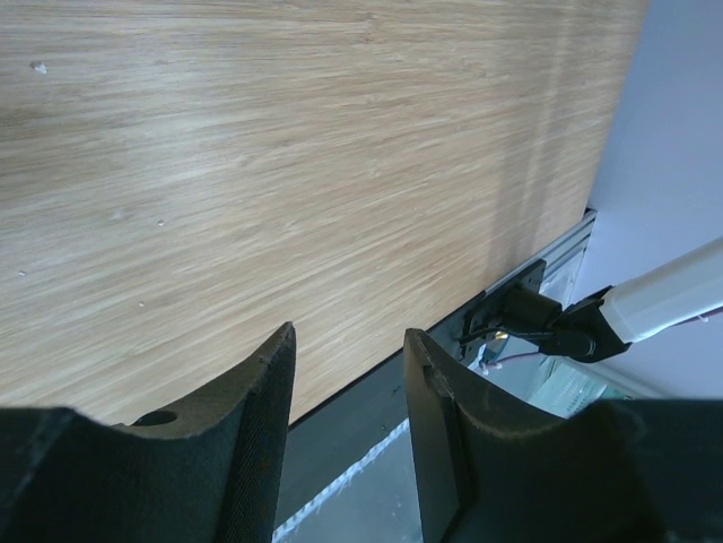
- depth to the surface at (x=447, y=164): 37.4 cm
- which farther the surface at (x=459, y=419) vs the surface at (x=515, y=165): the surface at (x=515, y=165)
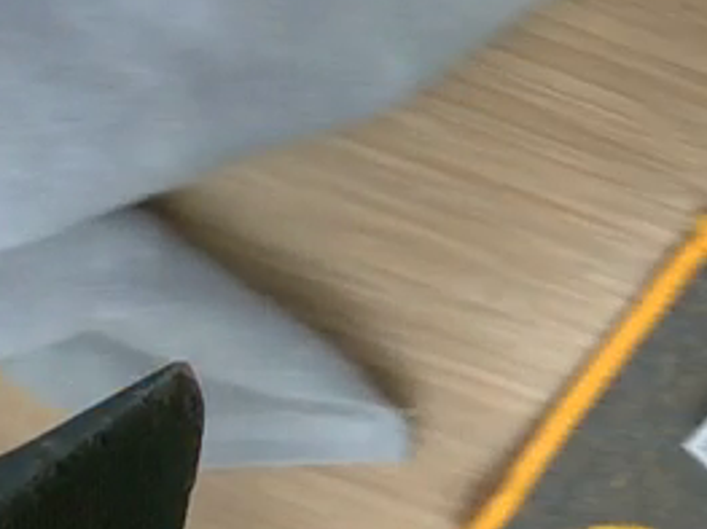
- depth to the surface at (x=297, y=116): 27.8 cm
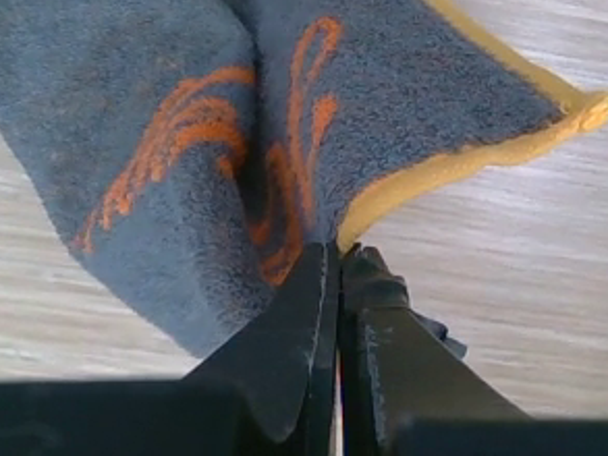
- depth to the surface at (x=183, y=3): 24.5 cm
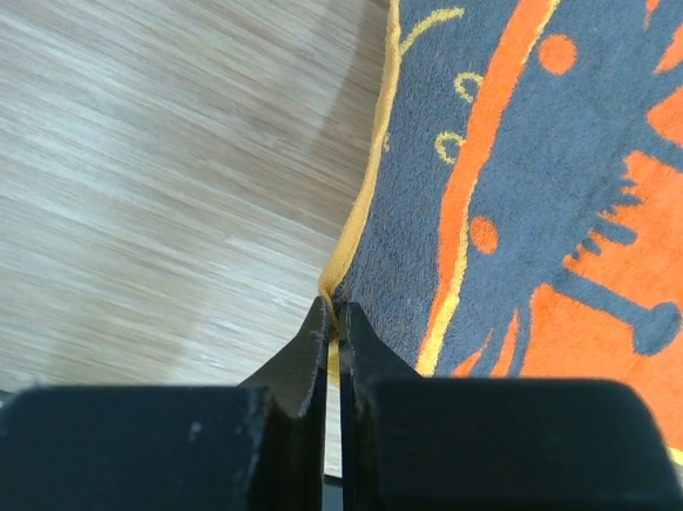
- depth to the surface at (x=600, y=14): 20.8 cm
